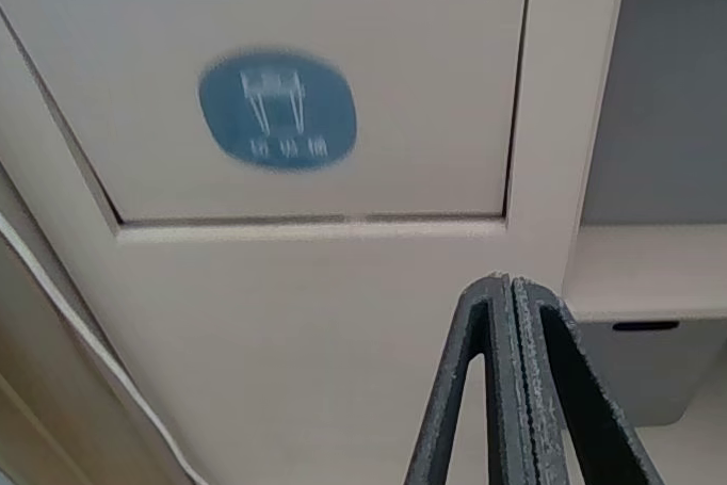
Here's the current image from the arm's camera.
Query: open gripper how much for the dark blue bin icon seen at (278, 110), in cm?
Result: 10.0
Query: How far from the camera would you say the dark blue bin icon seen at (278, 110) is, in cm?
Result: 46.0
